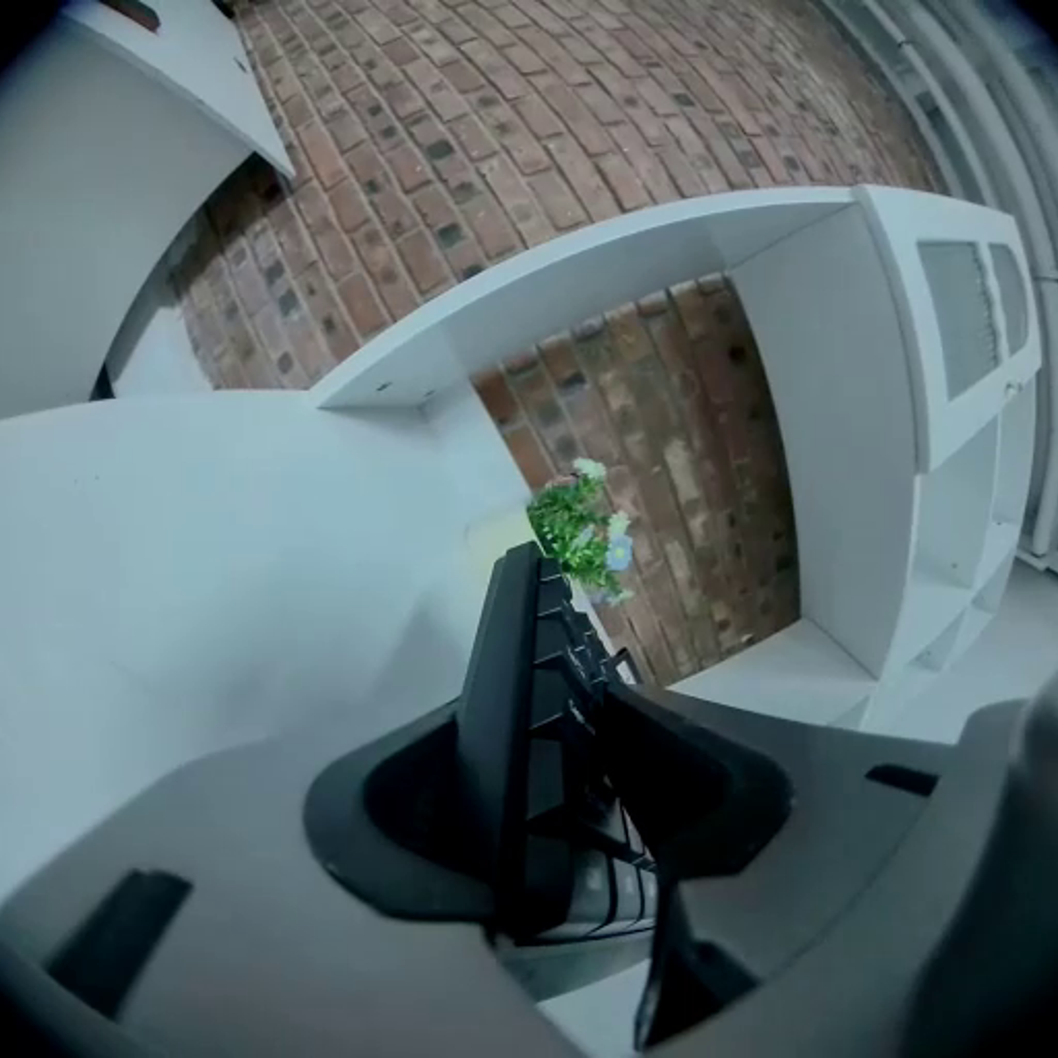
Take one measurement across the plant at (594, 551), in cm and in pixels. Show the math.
Actual span ~ 16.1 cm
Endpoints: (559, 480), (619, 600)
Apparent span = sqrt((619 - 559)**2 + (600 - 480)**2) = 134 px
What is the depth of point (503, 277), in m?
0.161
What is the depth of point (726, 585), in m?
0.614
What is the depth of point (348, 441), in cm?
21.1
